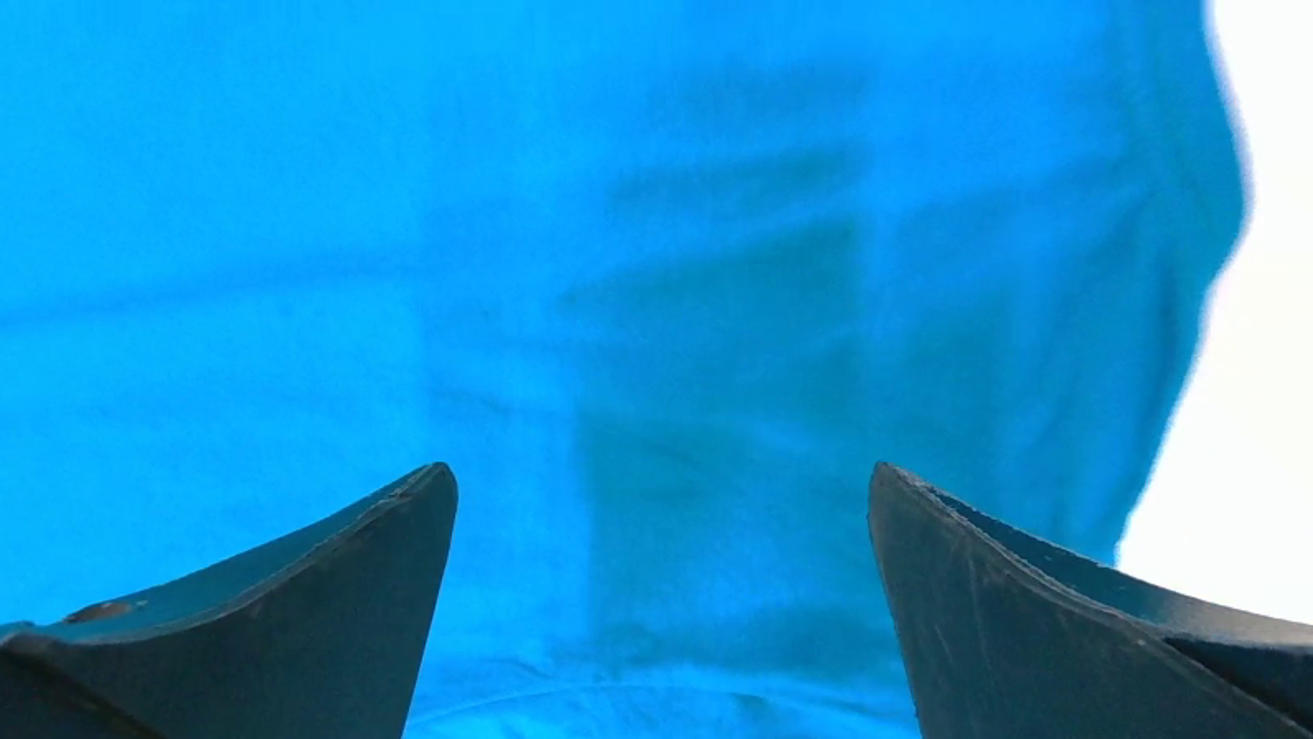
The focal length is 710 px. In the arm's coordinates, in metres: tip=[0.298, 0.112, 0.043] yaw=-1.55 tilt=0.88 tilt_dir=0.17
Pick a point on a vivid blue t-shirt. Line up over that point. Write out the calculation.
Vivid blue t-shirt: at (662, 256)
Where the gripper would land: (686, 461)
Error right in the picture ≈ -0.007 m
Error up in the picture ≈ 0.053 m
Picture right, in the arm's axes = (cos(yaw), sin(yaw)) = (cos(-1.55), sin(-1.55)) = (0.021, -1.000)
Picture up, in the arm's axes = (-sin(yaw), cos(yaw)) = (1.000, 0.021)
Move = error right × picture right + error up × picture up = -0.007 × (0.021, -1.000) + 0.053 × (1.000, 0.021) = (0.053, 0.008) m
New position = tip + move = (0.298, 0.112) + (0.053, 0.008) = (0.351, 0.120) m
Distance to move = √(0.053² + 0.008²) = 0.054 m
Lined up before moving (within 0.02 m)? 0.054 ≥ 0.02, so no
